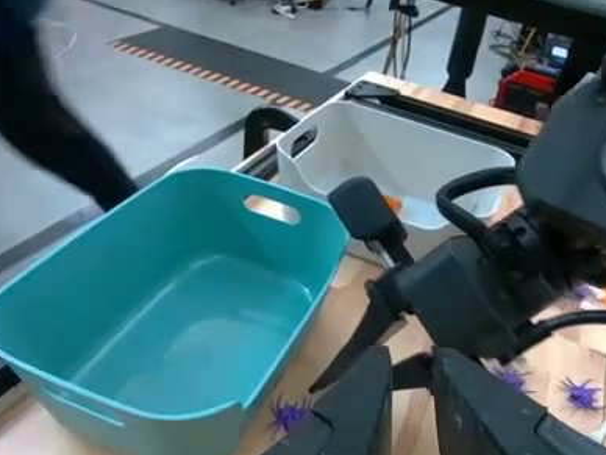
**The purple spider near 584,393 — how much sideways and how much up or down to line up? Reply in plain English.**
Shift 5.9in right and 6.0in down.

